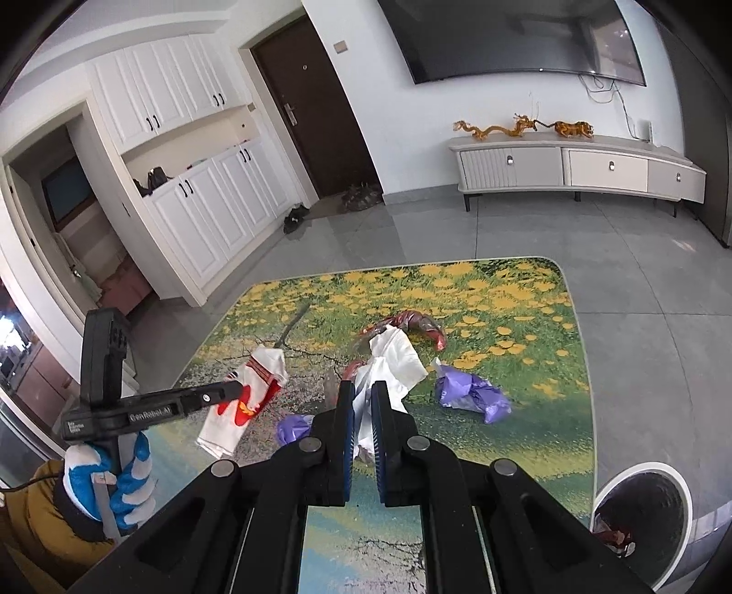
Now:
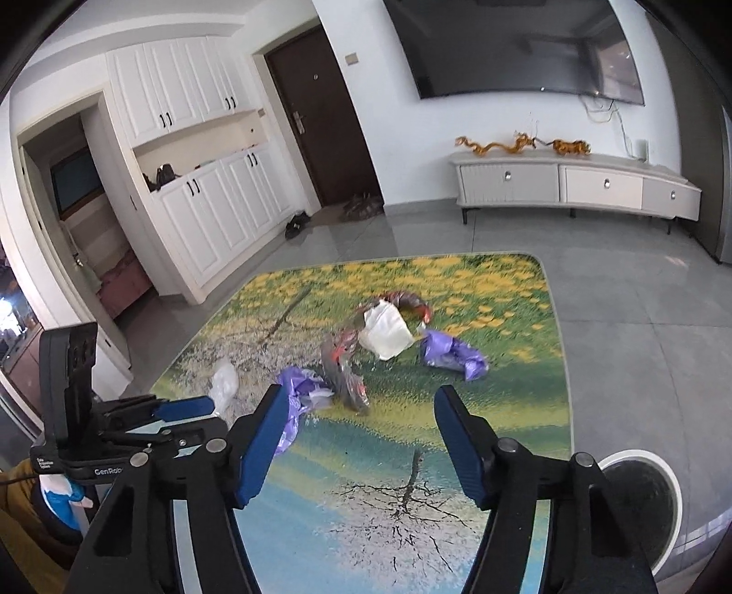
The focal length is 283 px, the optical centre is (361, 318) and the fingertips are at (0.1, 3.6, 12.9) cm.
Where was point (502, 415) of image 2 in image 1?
[524, 463]
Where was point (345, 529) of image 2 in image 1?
[360, 584]
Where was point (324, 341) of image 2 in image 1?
[327, 371]
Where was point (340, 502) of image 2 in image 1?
[354, 557]
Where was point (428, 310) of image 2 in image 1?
[441, 335]
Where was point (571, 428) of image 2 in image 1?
[594, 474]
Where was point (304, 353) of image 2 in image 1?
[306, 386]
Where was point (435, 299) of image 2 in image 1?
[448, 318]
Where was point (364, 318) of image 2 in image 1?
[370, 346]
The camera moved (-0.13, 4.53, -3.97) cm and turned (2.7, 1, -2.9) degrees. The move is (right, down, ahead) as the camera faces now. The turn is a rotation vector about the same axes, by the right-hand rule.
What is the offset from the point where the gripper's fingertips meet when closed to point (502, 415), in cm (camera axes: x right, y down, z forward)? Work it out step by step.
Same point in image 1: (524, 463)
Lens distortion: too large to triangulate
Estimated depth: about 20.6 cm
Right of the camera: about 11.8 cm
Down from the camera: about 8.2 cm
Offset = (right, down, depth) - fingertips = (11.8, 8.2, 20.6) - (0.1, 3.6, 12.9) = (11.7, 4.6, 7.7) cm
Between the fingers? no
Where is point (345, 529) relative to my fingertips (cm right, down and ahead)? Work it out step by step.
Same point in image 1: (360, 584)
Lens distortion: too large to triangulate
Estimated depth: about 17.1 cm
Right of the camera: about -1.2 cm
Down from the camera: about 16.2 cm
Offset = (right, down, depth) - fingertips = (-1.2, 16.2, 17.1) - (0.1, 3.6, 12.9) = (-1.3, 12.6, 4.2) cm
Between the fingers? no
